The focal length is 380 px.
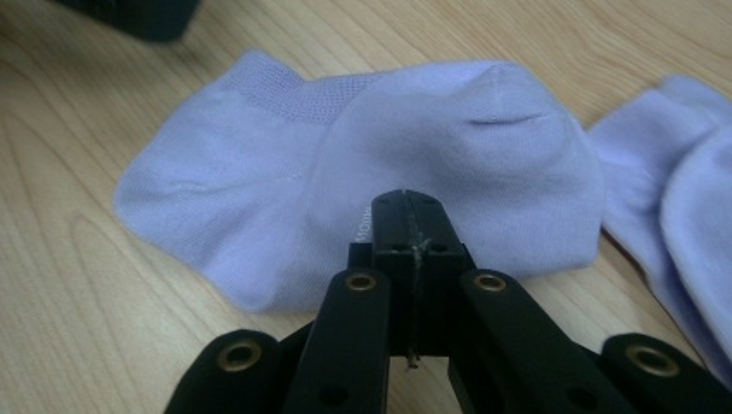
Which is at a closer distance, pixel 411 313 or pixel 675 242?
pixel 411 313

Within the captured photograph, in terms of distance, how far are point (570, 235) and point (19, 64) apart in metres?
0.19

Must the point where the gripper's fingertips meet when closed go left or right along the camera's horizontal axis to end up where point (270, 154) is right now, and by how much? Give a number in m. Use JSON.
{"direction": "left", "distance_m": 0.039}

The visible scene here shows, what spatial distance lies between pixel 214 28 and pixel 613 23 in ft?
0.52

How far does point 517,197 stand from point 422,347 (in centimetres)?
4.4

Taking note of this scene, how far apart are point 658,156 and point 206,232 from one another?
0.14 m

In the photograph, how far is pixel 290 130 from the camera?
0.406 feet

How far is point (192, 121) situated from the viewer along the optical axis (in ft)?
0.40

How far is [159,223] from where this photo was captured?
0.356 feet

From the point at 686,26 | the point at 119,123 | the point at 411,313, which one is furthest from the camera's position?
the point at 686,26

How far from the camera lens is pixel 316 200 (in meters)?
0.10

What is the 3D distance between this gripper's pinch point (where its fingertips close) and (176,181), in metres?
0.07

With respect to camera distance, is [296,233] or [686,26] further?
[686,26]

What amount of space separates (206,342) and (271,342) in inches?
2.12

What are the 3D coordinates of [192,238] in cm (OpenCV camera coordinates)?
(-5.0, 0.9, 10.9)

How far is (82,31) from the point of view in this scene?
140mm

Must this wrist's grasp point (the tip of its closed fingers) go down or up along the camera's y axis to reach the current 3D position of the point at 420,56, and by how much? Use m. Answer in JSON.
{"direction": "up", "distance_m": 0.063}

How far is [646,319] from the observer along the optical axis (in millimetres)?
109

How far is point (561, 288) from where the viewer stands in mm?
111

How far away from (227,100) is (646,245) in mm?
139

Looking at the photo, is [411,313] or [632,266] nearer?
[411,313]

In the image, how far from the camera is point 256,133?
0.403 ft

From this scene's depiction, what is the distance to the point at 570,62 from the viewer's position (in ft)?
0.46

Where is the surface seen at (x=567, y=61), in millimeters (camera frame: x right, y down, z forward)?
(76, -55, 141)

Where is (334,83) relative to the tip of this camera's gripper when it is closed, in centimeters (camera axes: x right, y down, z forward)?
(-1.9, -4.8, 1.5)

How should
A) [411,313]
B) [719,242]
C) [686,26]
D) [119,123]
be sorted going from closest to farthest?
1. [411,313]
2. [719,242]
3. [119,123]
4. [686,26]

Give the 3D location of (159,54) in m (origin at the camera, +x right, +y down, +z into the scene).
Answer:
(-0.076, -0.056, 0.138)
